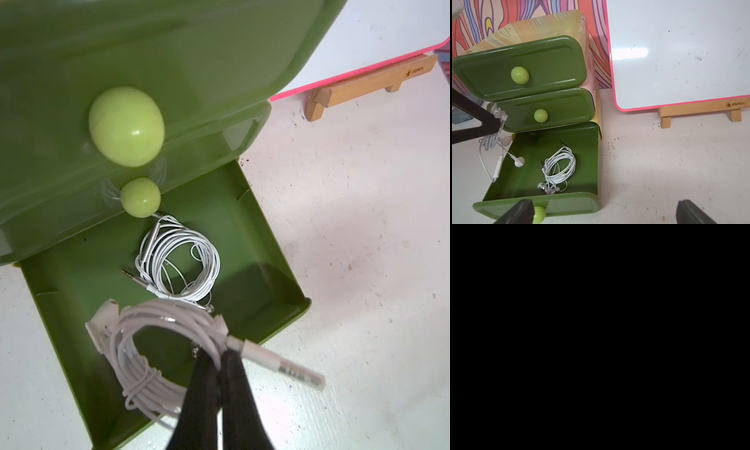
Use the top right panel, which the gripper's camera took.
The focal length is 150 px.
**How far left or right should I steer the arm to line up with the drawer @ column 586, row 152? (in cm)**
5.1 centimeters left

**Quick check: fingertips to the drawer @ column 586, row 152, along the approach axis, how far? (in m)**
roughly 0.221 meters

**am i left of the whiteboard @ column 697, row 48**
yes

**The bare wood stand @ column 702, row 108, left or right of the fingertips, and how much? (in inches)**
8.2 inches right

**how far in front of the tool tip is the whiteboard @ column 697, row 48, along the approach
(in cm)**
roughly 28.4 centimeters

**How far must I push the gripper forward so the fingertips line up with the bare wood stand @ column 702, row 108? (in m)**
roughly 0.253 meters

